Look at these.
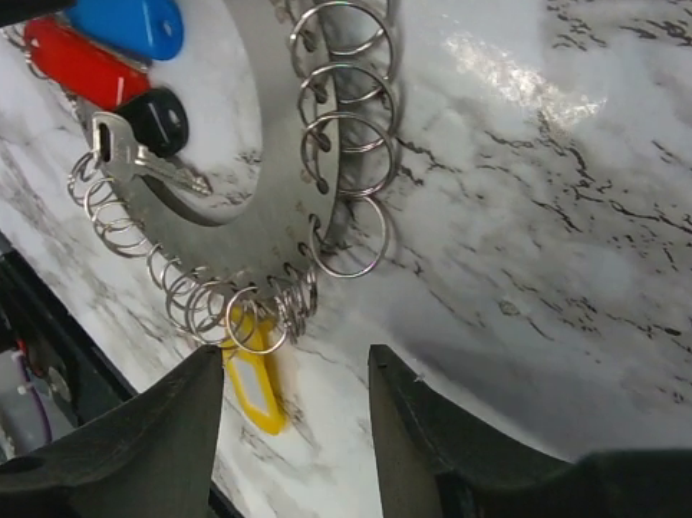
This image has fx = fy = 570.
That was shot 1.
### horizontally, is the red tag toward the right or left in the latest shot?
Left.

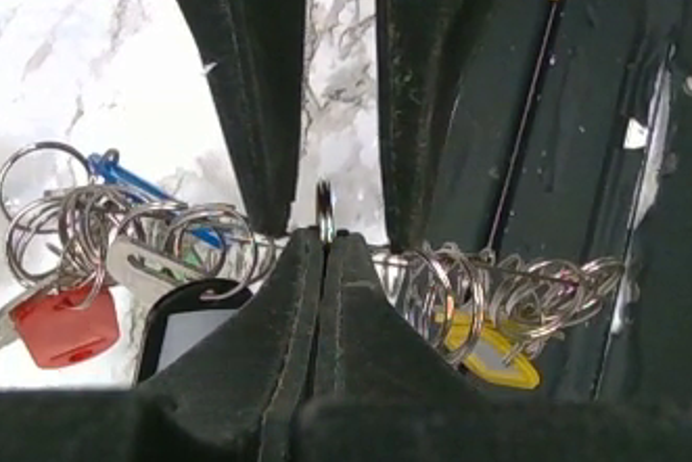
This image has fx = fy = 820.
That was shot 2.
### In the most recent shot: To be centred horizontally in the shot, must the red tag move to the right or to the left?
Right.

